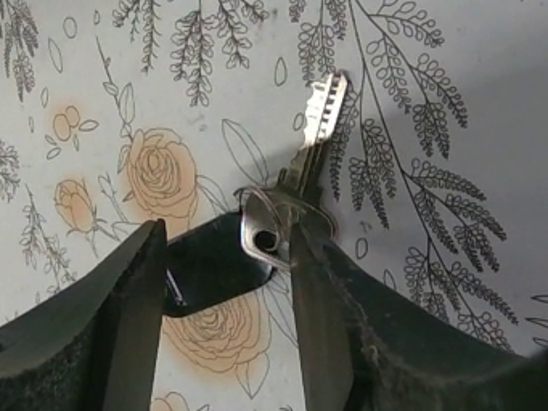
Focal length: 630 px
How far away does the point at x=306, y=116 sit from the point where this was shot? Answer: About 155 mm
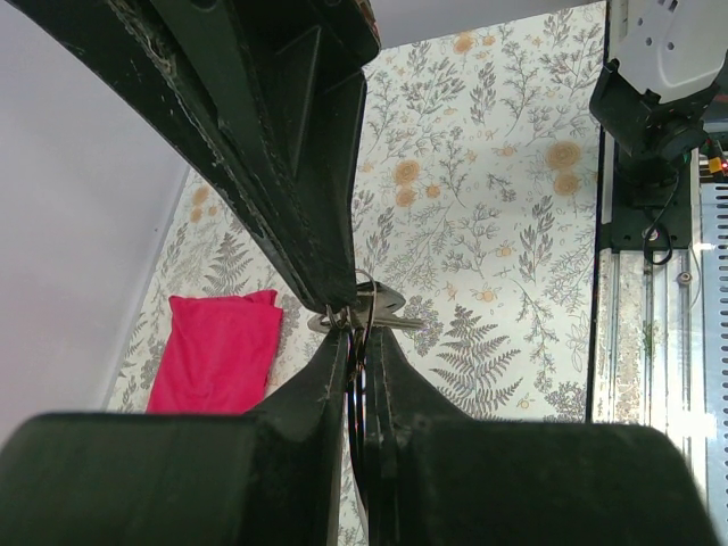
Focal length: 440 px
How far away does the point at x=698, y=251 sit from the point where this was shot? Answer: About 432 mm
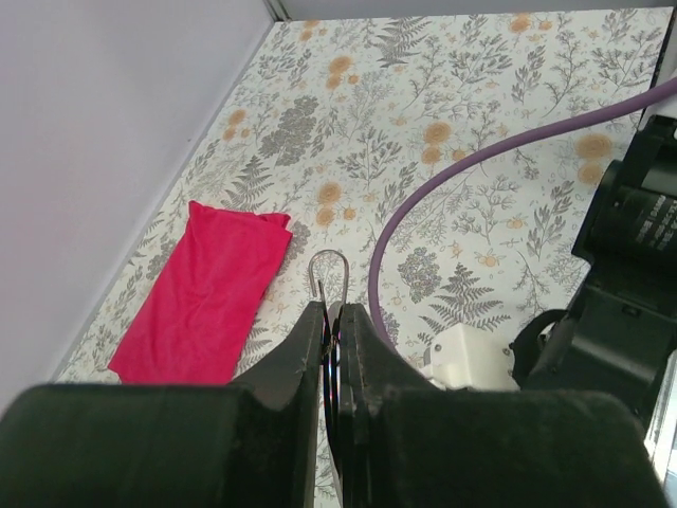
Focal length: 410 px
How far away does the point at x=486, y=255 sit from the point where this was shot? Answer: About 499 mm
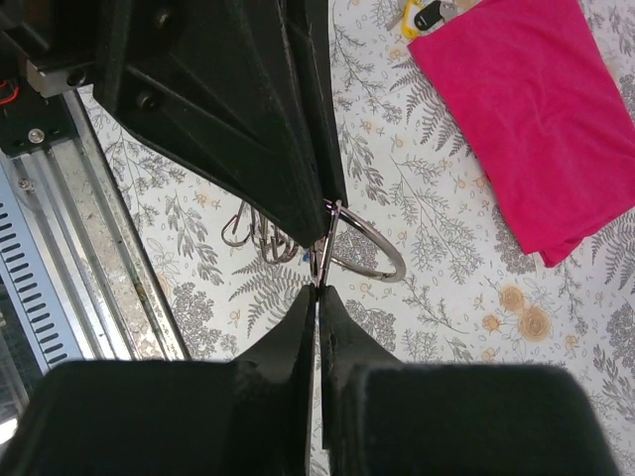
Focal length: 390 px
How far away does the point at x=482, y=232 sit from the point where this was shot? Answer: About 455 mm
